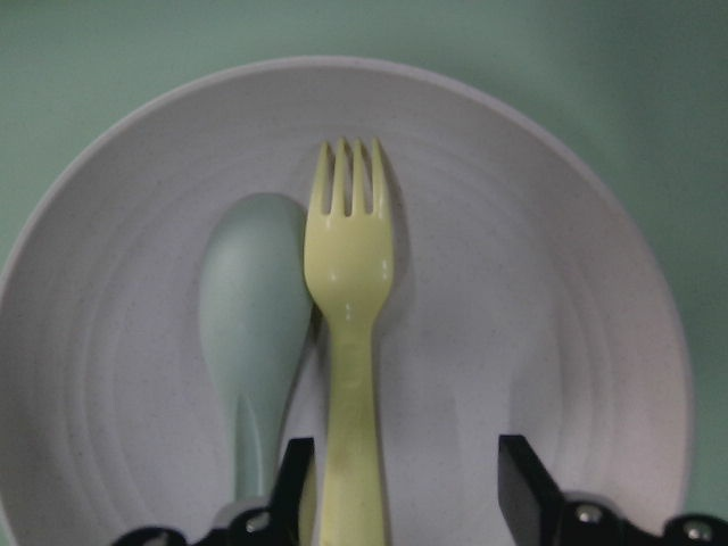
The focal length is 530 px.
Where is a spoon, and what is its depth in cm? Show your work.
Location: (254, 295)
Edges: (255, 195), (255, 496)
Apparent size = 496 - 195 = 301 px
True size ~ 8.6 cm
Distance = focal length * true size / apparent size = 530 * 8.6 / 301 = 15.1 cm
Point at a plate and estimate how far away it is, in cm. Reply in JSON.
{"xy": [529, 323], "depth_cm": 16.1}
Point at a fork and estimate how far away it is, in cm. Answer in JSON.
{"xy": [347, 247], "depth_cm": 15.2}
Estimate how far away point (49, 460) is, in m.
0.16
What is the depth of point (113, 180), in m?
0.15
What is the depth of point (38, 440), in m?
0.16
